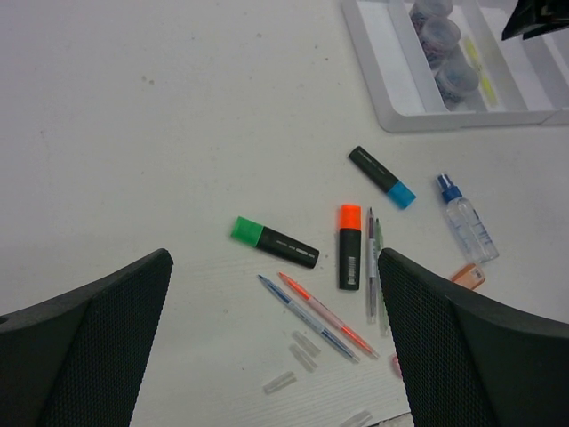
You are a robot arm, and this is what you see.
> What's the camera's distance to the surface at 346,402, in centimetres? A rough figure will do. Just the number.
37
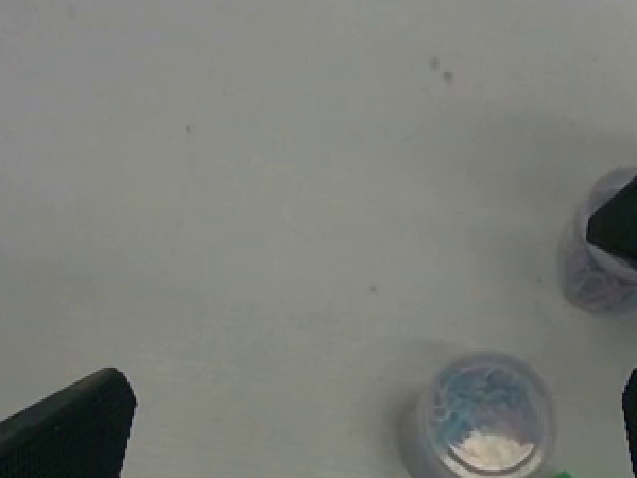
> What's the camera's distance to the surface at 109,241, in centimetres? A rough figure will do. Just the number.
41
